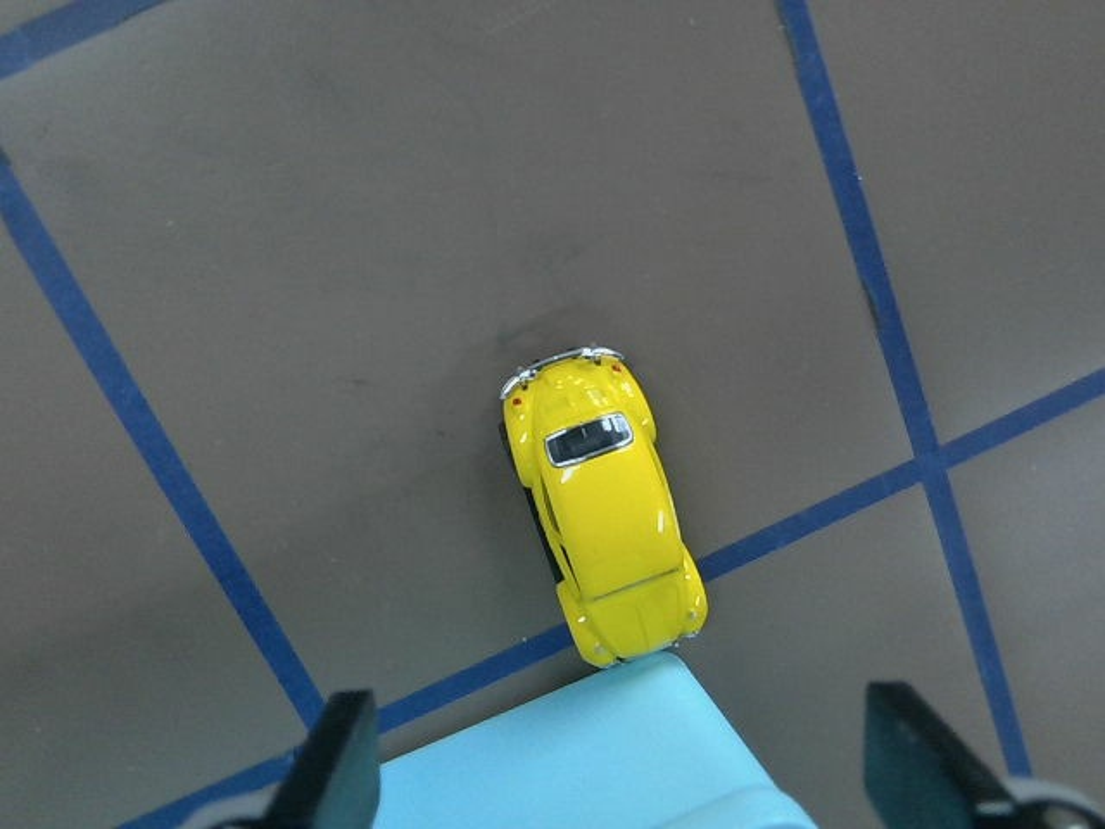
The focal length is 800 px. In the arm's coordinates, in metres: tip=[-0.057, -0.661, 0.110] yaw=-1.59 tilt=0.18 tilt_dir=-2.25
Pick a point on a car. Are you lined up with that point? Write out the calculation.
Car: pixel (577, 430)
Going straight down, the gripper lands at: (554, 547)
Gap right in the picture ≈ 0.007 m
Gap up in the picture ≈ 0.036 m
Picture right, in the arm's axes = (cos(yaw), sin(yaw)) = (cos(-1.59), sin(-1.59)) = (-0.019, -1.000)
Picture up, in the arm's axes = (-sin(yaw), cos(yaw)) = (1.000, -0.019)
Move = gap right * picture right + gap up * picture up = 0.007 * (-0.019, -1.000) + 0.036 * (1.000, -0.019) = (0.036, -0.008) m
New position = tip + move = (-0.057, -0.661) + (0.036, -0.008) = (-0.021, -0.669) m
Length of the move = sqrt(0.036^2 + (-0.008)^2) = 0.037 m
Lined up (within 0.02 m)? 0.037 >= 0.02, so no
